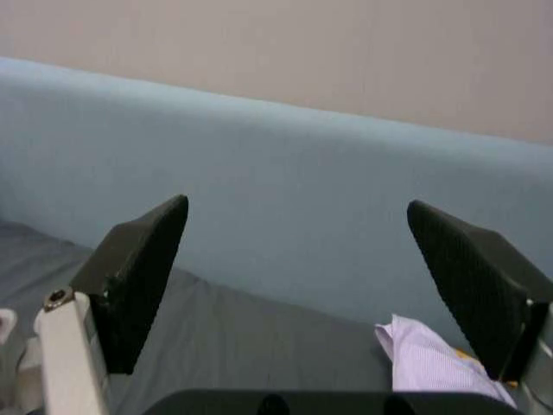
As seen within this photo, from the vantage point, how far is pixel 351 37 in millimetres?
689

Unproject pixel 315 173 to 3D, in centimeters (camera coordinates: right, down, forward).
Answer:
(10.2, -6.4, 67.1)

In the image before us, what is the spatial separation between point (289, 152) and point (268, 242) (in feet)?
0.600

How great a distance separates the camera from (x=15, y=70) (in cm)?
76.6

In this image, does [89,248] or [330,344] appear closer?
[330,344]

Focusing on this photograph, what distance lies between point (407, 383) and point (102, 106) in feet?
2.694

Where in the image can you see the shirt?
[432, 363]

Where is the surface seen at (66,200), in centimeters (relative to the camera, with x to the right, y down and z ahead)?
(-59.1, -2.0, 80.5)

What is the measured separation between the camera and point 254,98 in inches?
30.27

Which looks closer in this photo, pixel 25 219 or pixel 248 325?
pixel 248 325

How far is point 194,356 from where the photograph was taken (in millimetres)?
530

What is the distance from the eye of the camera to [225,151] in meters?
0.697

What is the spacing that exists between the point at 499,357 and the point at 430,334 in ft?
1.703

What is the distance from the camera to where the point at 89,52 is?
0.808 meters

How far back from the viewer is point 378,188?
655mm

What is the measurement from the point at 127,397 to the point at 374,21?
76.8 centimetres

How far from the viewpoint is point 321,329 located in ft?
2.129

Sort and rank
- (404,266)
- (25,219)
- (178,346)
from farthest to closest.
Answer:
(25,219), (404,266), (178,346)
